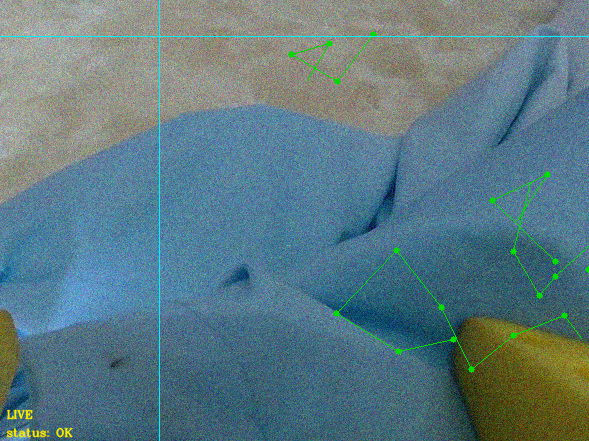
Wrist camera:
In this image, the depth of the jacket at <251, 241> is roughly 16 centimeters.
